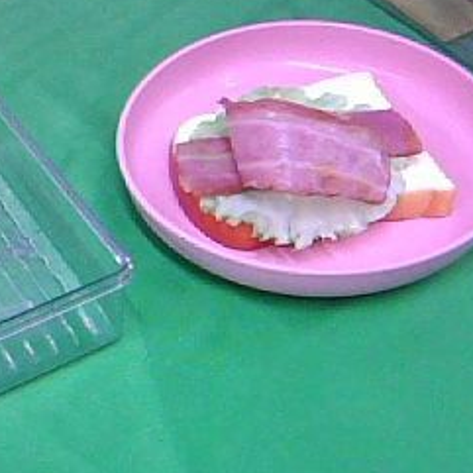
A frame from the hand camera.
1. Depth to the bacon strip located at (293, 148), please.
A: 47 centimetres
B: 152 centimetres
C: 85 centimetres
A
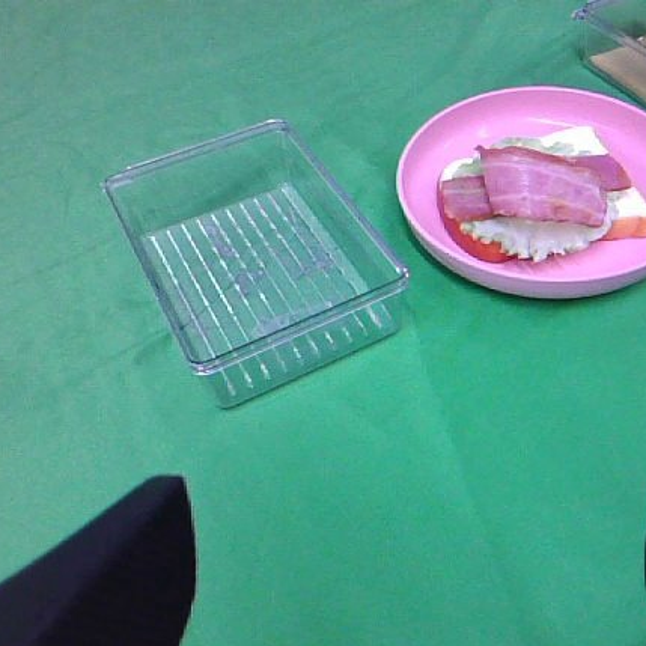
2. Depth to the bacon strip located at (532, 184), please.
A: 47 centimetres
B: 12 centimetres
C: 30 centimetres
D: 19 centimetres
A
